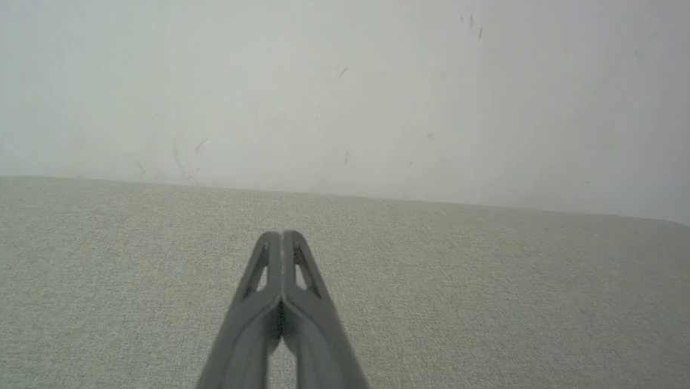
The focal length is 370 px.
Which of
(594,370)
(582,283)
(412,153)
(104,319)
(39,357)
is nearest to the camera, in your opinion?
(39,357)

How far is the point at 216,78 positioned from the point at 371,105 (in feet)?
0.748

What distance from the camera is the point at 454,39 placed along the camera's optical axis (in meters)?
0.531

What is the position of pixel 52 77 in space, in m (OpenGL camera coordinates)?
(-0.404, 0.163, -0.455)

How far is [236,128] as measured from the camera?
54.0 centimetres

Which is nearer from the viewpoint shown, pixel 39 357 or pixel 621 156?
pixel 39 357

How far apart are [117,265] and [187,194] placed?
0.451 feet

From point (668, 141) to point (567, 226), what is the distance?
38.6 centimetres

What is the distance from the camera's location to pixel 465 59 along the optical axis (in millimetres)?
548

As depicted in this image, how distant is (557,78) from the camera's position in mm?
589

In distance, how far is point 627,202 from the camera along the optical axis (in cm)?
74.4

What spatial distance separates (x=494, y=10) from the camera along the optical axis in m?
0.520

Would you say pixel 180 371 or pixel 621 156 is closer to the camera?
pixel 180 371

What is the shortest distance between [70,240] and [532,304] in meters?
0.391

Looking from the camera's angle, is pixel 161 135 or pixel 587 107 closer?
pixel 161 135

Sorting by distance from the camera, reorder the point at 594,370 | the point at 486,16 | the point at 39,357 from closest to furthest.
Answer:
the point at 39,357
the point at 594,370
the point at 486,16

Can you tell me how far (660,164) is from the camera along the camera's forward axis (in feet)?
2.328

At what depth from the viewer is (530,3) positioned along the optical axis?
524 mm

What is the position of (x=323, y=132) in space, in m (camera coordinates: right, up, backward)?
(-0.034, 0.095, -0.567)

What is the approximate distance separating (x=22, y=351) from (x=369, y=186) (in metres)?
0.506

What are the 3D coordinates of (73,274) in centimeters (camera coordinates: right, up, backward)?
(-20.6, -6.1, -25.6)

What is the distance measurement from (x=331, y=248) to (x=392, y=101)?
11.90 inches

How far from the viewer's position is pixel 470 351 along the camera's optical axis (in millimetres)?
264
